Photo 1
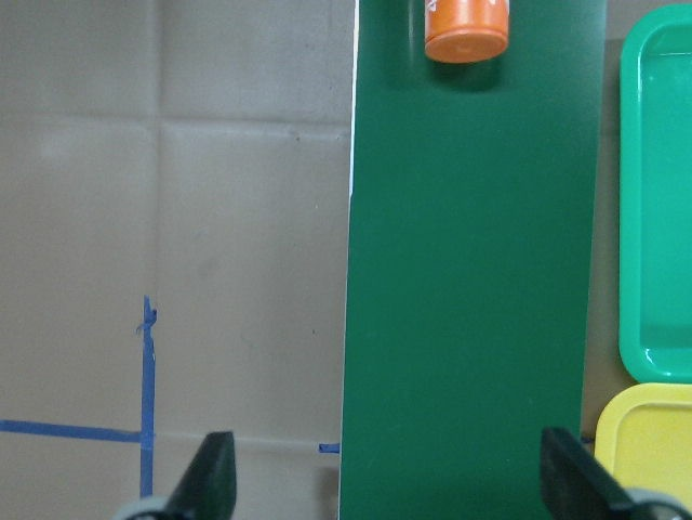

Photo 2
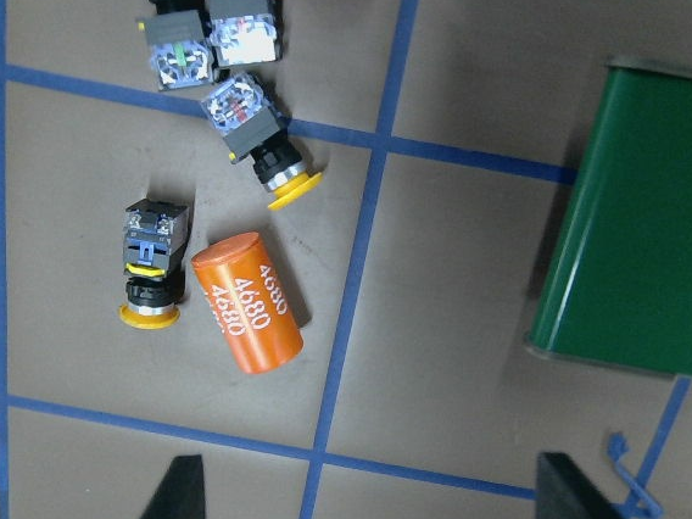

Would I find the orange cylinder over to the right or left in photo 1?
right
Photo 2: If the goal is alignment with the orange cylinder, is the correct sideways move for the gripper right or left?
left
